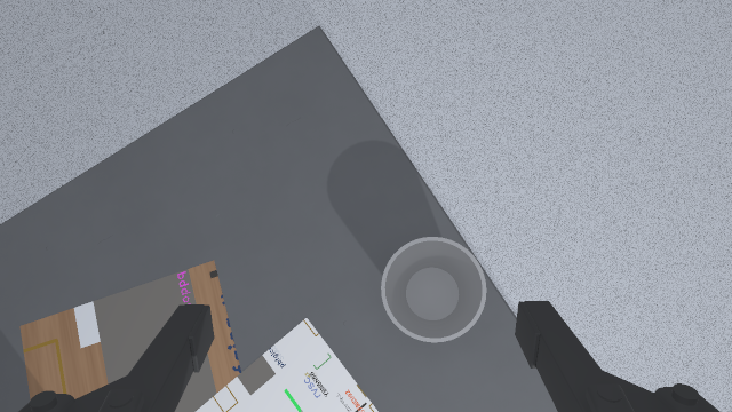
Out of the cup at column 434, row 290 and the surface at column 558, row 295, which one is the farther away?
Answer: The farther one is the surface at column 558, row 295.
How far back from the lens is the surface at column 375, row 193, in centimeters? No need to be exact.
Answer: The surface at column 375, row 193 sits about 49 cm away.
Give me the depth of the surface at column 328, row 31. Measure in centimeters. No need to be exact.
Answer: 157 cm, roughly.
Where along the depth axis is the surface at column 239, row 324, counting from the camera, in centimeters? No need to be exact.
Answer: Somewhere near 48 cm.
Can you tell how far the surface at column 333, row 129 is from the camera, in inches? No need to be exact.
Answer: The camera is 20 in from the surface at column 333, row 129.
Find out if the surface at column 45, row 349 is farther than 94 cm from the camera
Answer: no
